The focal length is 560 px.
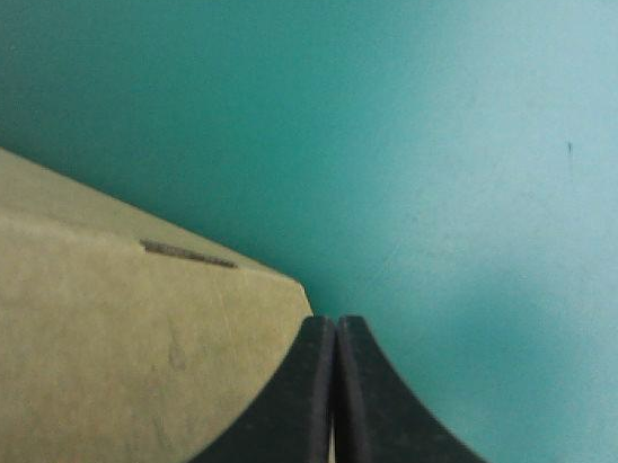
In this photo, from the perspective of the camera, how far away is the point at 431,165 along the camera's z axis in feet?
0.905

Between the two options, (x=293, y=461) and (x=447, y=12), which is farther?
(x=447, y=12)

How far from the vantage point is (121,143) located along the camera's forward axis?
1.107ft

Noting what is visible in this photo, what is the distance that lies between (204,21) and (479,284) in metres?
0.215

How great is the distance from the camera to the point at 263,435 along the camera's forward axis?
76 mm

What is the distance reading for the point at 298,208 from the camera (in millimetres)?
297

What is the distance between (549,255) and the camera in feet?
0.834

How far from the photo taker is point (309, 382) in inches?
3.58

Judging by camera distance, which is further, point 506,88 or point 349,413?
point 506,88

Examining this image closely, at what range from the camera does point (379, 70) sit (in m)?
0.289

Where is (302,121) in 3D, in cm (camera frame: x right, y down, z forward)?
(-0.3, -6.0, 30.1)

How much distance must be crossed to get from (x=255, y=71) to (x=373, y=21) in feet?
0.233

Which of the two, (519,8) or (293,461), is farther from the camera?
(519,8)

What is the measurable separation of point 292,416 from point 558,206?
21.3 cm

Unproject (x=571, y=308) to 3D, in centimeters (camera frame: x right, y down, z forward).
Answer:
(11.8, 3.4, 25.0)

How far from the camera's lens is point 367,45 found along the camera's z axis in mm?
293

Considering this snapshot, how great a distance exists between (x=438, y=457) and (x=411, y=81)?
9.44 inches

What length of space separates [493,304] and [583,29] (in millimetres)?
137

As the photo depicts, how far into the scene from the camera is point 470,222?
0.876 ft

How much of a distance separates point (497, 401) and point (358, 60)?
183 mm

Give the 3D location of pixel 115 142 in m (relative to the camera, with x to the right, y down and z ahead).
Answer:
(-0.116, -0.054, 0.339)
